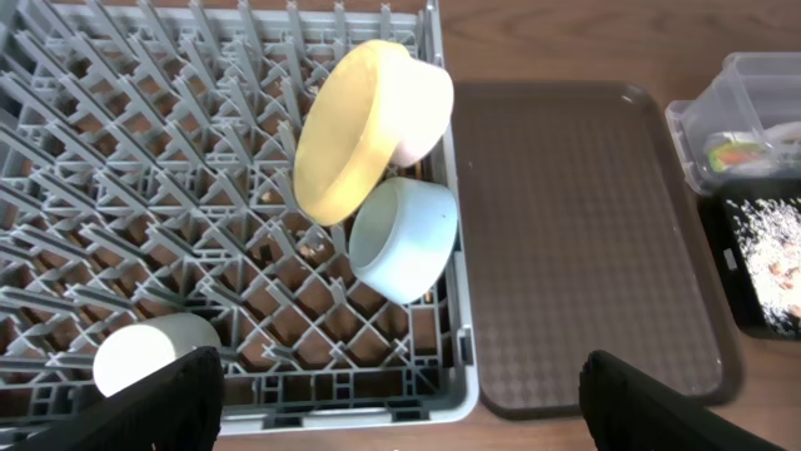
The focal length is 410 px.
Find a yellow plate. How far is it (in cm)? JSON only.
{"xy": [348, 137], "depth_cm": 34.0}
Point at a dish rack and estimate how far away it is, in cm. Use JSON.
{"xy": [157, 95], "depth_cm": 48.6}
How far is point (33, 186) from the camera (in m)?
0.430
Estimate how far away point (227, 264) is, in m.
0.422
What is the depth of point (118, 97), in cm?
48.6
